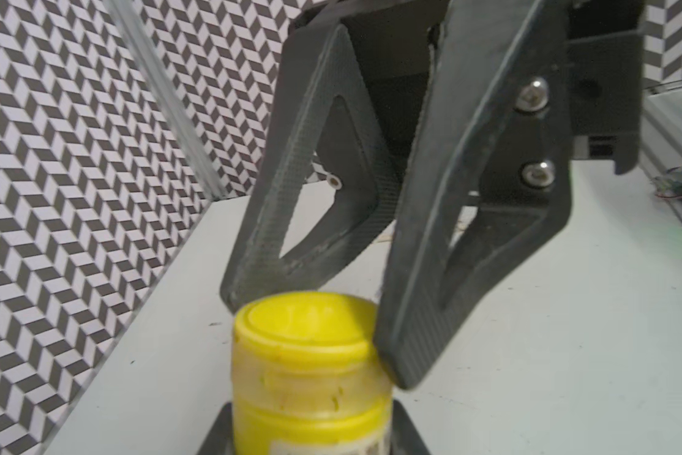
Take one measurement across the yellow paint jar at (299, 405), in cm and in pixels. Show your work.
True size ~ 3.0 cm
Endpoints: (233, 405), (390, 405)
Size in pixels = 390 - 233 = 157 px
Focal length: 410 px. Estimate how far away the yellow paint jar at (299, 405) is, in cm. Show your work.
Distance = focal length * true size / size in pixels = 410 * 3.0 / 157 = 7.8 cm
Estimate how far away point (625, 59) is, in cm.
10.1
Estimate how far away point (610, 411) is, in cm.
31.0
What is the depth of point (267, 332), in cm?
7.7
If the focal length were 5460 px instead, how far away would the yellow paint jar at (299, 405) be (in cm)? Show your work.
Distance = focal length * true size / size in pixels = 5460 * 3.0 / 157 = 104.3 cm
